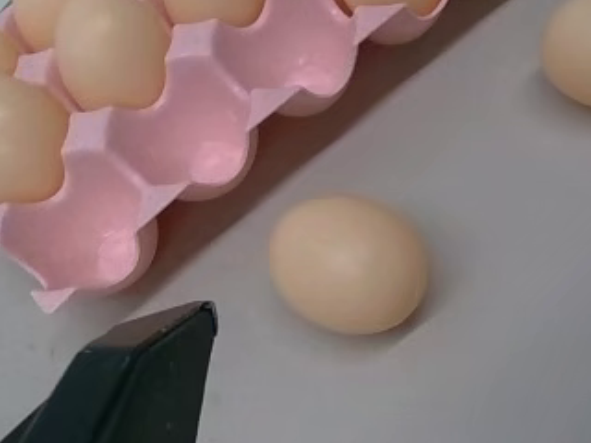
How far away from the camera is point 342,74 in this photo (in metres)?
0.24

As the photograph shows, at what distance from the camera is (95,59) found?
0.25 m

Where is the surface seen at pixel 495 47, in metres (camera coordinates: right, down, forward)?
(0.072, -0.062, 0.259)

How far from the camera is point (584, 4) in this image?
0.21 metres

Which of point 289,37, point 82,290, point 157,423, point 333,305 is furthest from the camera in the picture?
point 289,37

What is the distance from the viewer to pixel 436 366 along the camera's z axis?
0.20 m

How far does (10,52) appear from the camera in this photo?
28.1 cm

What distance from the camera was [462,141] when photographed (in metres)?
0.24

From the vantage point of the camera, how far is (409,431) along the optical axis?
191 mm

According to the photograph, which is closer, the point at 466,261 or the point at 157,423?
the point at 157,423

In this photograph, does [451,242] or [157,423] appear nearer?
[157,423]

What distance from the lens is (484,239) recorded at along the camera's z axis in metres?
0.22

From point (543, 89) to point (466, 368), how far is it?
0.340ft

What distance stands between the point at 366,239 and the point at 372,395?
0.04 m

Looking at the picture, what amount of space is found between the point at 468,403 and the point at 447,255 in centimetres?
4.8

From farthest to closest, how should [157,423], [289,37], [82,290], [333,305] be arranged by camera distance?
[289,37]
[82,290]
[333,305]
[157,423]

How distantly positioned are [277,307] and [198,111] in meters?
0.07

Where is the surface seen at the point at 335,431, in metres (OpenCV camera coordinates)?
(0.011, 0.058, 0.198)

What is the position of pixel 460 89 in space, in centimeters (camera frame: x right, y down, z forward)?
(5.8, -4.6, 25.3)

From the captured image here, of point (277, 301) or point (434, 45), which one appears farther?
point (434, 45)

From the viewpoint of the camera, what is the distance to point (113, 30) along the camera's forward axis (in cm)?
25.5

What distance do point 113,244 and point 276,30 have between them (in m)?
0.09

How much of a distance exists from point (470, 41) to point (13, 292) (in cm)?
18.5
